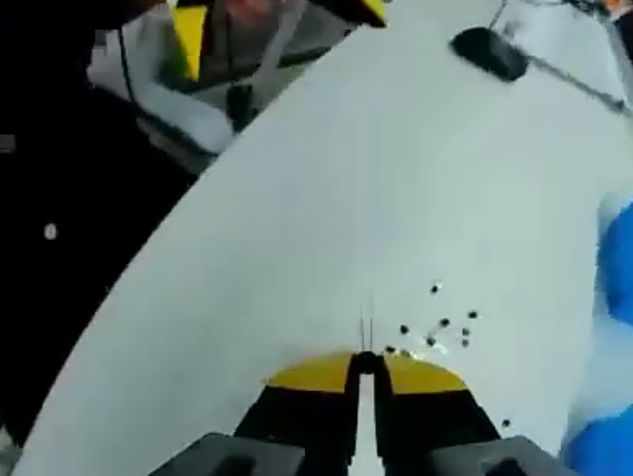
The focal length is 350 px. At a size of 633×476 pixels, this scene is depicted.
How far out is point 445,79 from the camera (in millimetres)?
327

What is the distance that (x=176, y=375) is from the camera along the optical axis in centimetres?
19.6

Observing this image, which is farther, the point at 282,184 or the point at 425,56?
the point at 425,56

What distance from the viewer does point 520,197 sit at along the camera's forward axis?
0.258 m

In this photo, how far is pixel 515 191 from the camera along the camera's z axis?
0.261 metres

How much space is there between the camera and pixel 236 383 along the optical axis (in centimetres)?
19.6

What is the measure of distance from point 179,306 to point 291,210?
0.105 meters

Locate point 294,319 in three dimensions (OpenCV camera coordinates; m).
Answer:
(-0.015, 0.051, 0.216)

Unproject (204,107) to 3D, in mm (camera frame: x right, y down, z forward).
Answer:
(-154, -167, 422)

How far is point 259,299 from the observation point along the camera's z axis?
0.221 metres

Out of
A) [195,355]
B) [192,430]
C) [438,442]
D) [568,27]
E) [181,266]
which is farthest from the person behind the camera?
[568,27]

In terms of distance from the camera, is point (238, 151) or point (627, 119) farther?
point (627, 119)

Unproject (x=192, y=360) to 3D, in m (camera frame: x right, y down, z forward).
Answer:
(-0.079, 0.078, 0.201)

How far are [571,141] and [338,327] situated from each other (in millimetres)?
315

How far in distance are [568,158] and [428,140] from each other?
0.159m

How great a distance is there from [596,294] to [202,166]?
1.529 ft

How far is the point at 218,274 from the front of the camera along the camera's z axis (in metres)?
0.229

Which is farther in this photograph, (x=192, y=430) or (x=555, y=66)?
(x=555, y=66)

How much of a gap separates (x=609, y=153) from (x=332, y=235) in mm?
339

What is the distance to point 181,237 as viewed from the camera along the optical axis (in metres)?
0.241

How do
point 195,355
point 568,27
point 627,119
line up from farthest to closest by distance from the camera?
point 568,27 > point 627,119 > point 195,355

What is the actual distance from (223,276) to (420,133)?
204mm

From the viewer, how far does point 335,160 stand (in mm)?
273
